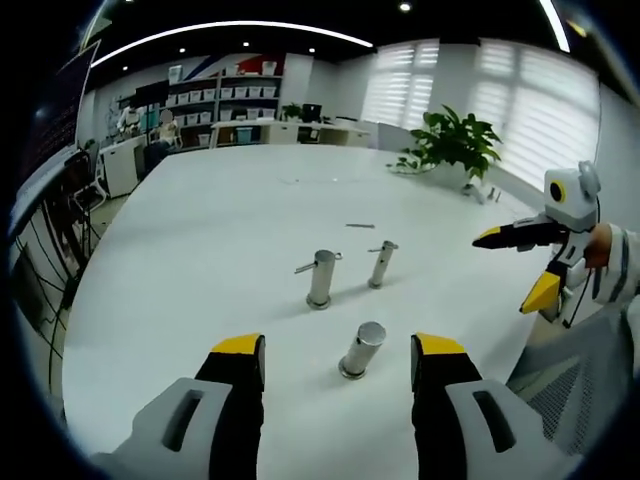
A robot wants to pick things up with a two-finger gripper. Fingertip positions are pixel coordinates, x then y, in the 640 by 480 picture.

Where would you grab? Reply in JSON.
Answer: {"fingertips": [[338, 339], [384, 364]]}

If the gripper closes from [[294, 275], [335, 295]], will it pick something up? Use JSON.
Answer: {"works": true}

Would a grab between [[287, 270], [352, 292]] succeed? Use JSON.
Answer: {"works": true}

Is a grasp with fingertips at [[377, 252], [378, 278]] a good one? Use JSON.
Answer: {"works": true}

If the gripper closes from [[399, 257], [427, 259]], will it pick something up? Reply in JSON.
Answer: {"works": false, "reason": "misses"}

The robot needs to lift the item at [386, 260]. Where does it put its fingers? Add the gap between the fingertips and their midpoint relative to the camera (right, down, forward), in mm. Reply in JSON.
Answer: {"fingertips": [[368, 258], [397, 271]], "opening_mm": 38, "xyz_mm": [57, 24, 244]}

